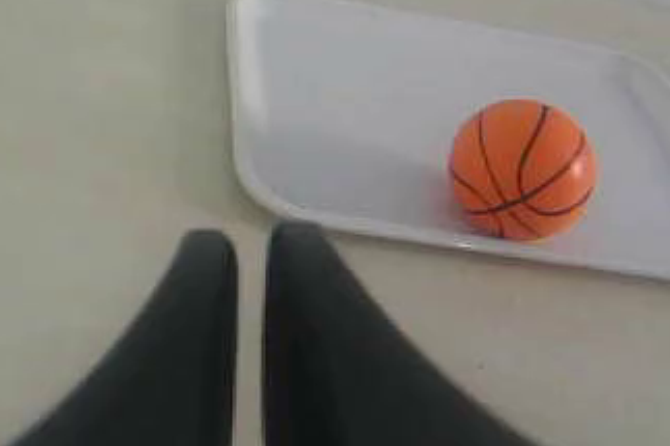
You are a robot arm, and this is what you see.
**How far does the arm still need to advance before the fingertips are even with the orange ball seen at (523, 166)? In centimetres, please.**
27.1

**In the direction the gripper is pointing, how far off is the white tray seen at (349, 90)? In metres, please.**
0.380

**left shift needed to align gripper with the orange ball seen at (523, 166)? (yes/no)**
no

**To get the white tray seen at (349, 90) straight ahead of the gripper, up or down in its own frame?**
down

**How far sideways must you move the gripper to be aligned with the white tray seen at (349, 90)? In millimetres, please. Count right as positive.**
48

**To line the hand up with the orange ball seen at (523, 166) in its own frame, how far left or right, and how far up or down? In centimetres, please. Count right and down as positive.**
10.8, 10.7

